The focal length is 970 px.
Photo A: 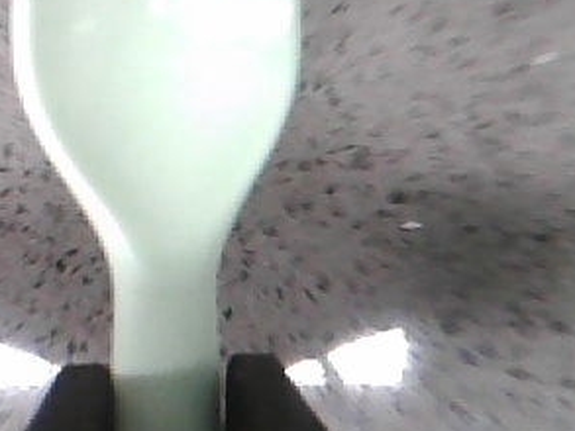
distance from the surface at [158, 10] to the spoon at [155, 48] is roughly 4 millimetres
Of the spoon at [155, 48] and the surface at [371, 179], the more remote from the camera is the surface at [371, 179].
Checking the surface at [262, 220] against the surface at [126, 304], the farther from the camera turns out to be the surface at [262, 220].
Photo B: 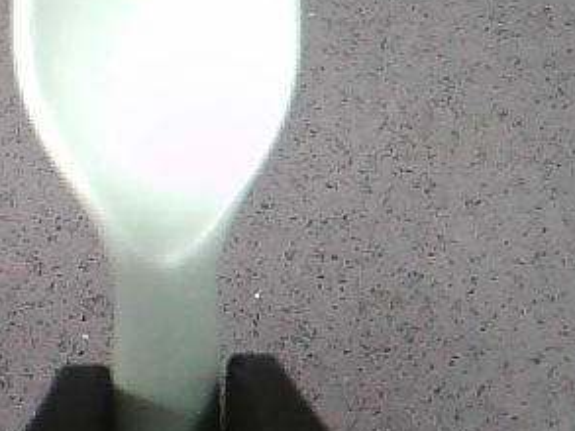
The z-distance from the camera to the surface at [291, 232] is 432 millimetres.
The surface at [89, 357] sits 398 millimetres from the camera.
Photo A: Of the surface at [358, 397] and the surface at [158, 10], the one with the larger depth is the surface at [358, 397].
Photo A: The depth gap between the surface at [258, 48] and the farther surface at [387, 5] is 59 millimetres.
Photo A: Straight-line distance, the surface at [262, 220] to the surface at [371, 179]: 21 millimetres.
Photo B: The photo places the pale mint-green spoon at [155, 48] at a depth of 104 millimetres.
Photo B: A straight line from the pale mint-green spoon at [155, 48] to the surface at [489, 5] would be 411 millimetres long.
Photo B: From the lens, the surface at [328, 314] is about 421 millimetres away.
